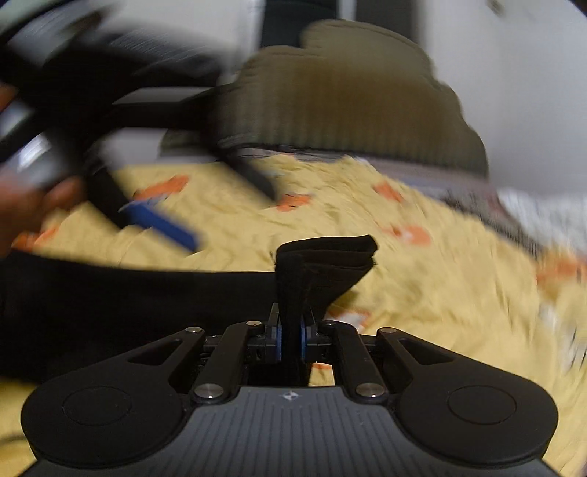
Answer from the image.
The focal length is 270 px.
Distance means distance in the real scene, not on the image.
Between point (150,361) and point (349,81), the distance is 153.5 centimeters.
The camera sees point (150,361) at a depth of 6.6 centimeters.
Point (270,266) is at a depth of 26.8 centimeters.
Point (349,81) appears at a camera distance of 124.7 centimeters.
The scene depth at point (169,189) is 49.7 centimeters.
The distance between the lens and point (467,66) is 125.8 centimeters.
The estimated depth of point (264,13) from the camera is 110.1 centimeters.
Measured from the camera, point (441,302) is 22.3 centimeters away.
